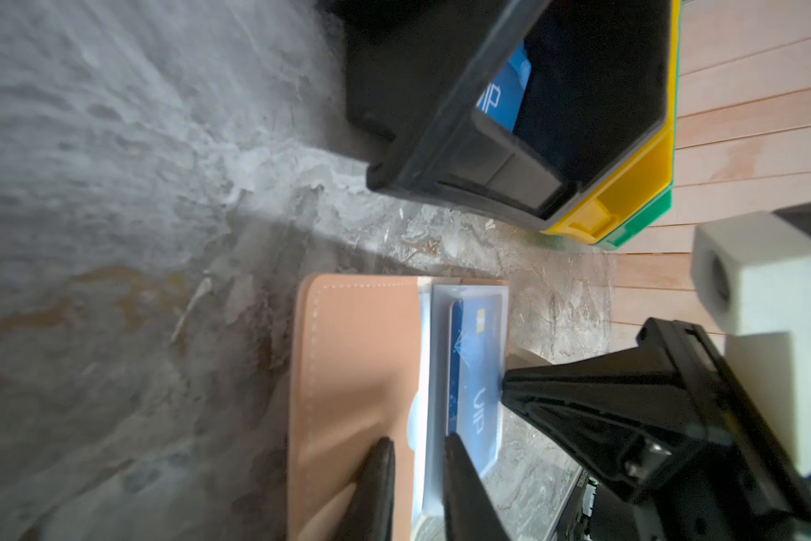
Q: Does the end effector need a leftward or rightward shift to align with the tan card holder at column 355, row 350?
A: left
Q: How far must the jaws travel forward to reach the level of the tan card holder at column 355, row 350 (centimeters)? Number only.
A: 0.6
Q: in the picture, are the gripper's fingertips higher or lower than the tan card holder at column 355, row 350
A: lower
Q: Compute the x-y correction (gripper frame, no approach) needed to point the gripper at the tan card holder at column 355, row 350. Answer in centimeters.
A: left 1.6 / up 3.3
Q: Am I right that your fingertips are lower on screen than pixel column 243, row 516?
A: no
